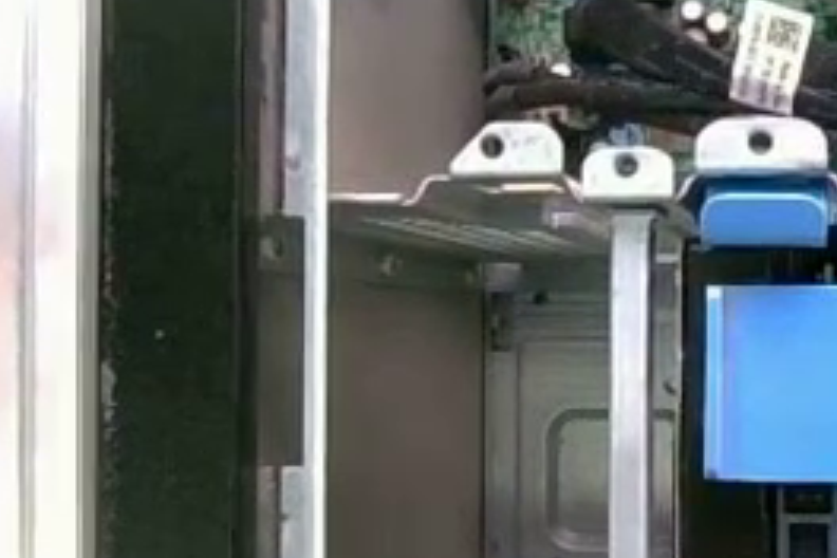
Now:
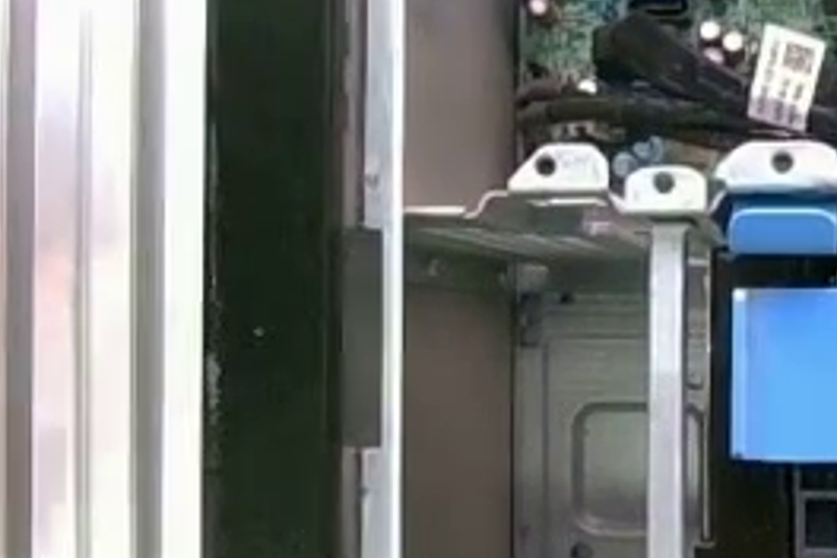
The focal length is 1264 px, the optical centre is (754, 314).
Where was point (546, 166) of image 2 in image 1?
[493, 146]
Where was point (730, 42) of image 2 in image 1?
[714, 23]
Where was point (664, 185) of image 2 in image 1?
[626, 168]
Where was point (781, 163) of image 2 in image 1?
[759, 143]
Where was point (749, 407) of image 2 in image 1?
[726, 417]
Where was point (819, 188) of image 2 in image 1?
[803, 171]
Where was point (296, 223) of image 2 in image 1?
[203, 209]
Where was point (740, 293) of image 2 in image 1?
[714, 289]
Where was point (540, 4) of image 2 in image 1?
out of view
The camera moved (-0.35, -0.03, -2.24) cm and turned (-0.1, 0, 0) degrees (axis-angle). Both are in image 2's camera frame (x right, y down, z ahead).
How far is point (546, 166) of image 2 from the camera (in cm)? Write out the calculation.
Same point in image 1: (493, 146)
Lens distortion: small
With the camera's turn undone = (493, 146) rotated by (0.1, 0, 0) degrees = (493, 144)
Shift in x = 493 − 546 = -53 px
Pixels from centre = 493 − 754 = -261 px
Depth = (focal length × move right − pixels from centre × move ahead) ÷ shift = (1264 × (-0.35) − (-261) × (-2.24)) ÷ (-53) = (-442.4 − 584.64) ÷ (-53) = -1027.04 ÷ (-53) = 19.4 cm
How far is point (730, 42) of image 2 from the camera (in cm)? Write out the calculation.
Same point in image 1: (714, 23)
Lens distortion: small
With the camera's turn undone = (714, 23) rotated by (0.1, 0, 0) degrees = (714, 21)
Shift in y = 21 − 42 = -21 px
Pixels from centre = 21 − 314 = -293 px
Depth = (focal length × move down − pixels from centre × move ahead) ÷ shift = (1264 × (-0.03) − (-293) × (-2.24)) ÷ (-21) = (-37.92 − 656.32) ÷ (-21) = -694.24 ÷ (-21) = 33.1 cm
